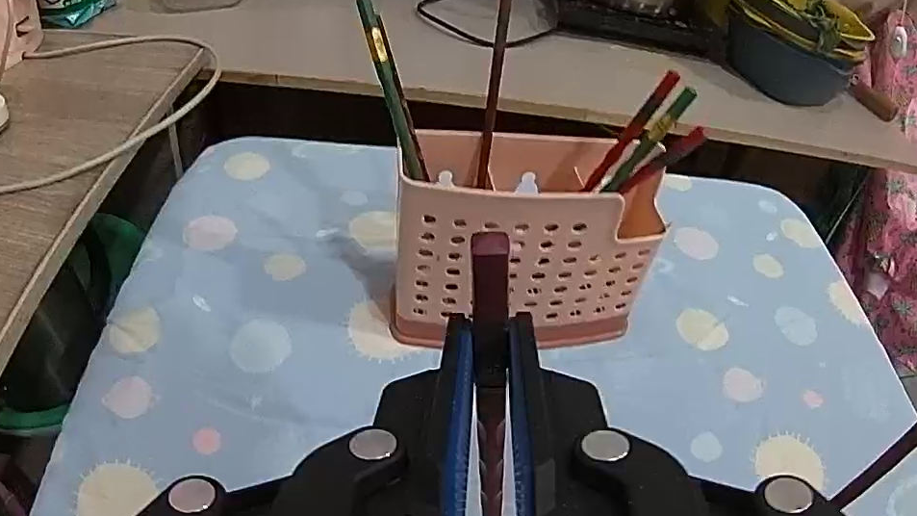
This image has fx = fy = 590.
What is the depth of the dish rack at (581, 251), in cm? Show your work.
True span ≈ 17.6 cm
Opposite edges: (398, 236), (657, 248)
Span in pixels = √((657 - 398)² + (248 - 236)²) = 259 px
Distance from the camera = focal length × true span / span in pixels = 590 × 17.6 / 259 = 40.1 cm
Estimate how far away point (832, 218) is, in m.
0.949
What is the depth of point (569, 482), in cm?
7.3
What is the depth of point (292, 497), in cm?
6.4
